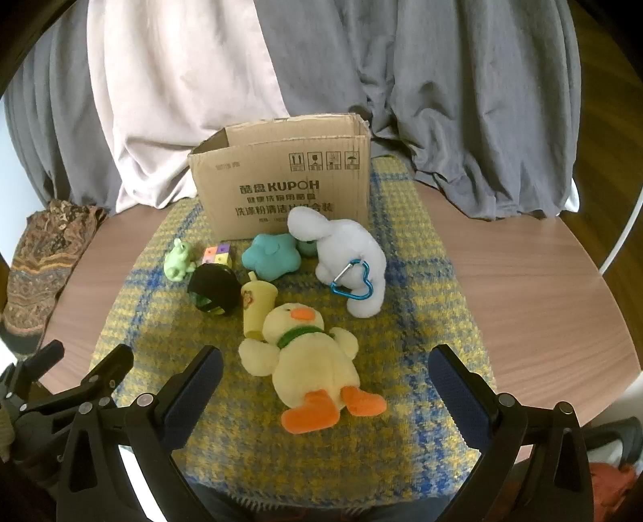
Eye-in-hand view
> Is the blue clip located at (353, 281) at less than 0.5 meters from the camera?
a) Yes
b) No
a
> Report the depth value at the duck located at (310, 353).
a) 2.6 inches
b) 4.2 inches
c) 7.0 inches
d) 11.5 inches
c
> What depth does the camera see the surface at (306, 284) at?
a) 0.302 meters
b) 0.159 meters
a
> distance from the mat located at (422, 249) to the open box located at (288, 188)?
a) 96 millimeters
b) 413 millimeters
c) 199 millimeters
c
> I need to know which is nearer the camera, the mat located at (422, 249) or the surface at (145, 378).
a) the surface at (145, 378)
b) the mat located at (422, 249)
a
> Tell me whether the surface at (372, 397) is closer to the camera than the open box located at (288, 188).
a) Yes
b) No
a
